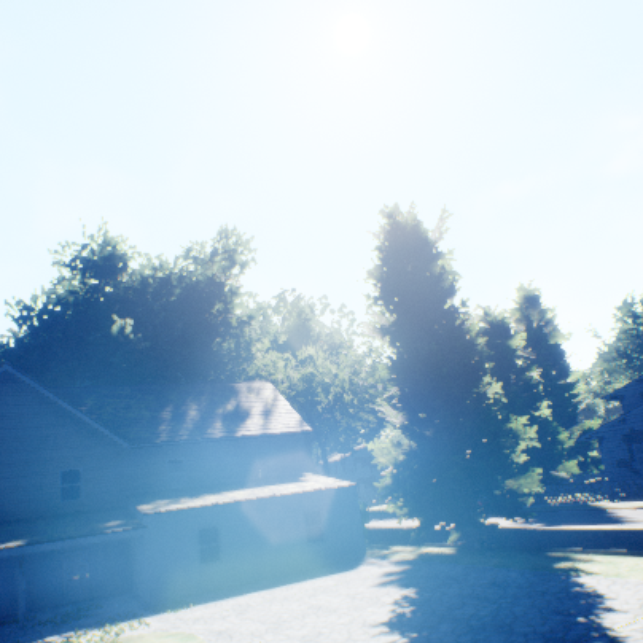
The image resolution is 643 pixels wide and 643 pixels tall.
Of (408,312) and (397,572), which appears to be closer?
(397,572)

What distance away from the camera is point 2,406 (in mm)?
22903

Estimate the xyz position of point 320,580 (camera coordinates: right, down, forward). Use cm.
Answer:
(-3, 1001, 1838)

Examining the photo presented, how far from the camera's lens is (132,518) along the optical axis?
67.9 ft

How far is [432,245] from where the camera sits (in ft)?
80.0

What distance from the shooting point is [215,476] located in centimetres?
2622

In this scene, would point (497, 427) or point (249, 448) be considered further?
point (249, 448)

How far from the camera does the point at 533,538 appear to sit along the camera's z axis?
753 inches

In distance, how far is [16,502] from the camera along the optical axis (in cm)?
2167

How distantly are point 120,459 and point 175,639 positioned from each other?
44.2 feet

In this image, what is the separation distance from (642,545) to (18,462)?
2514 cm

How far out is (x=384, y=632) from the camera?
10771mm

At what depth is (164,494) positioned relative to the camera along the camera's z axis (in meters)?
23.6

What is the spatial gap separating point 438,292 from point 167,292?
3050 cm

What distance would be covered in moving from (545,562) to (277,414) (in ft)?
58.4

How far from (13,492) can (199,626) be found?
43.8 feet

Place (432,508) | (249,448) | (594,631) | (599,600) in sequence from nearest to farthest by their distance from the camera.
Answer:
(594,631) → (599,600) → (432,508) → (249,448)

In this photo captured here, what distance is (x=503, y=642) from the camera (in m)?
9.22

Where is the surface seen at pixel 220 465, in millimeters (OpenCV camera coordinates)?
(-5506, 7900, 26572)

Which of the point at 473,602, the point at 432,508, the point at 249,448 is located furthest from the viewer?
the point at 249,448

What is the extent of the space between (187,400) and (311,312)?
4525 cm

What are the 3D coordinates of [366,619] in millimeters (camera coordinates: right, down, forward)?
(1155, 7601, 12008)

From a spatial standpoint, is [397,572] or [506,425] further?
[506,425]
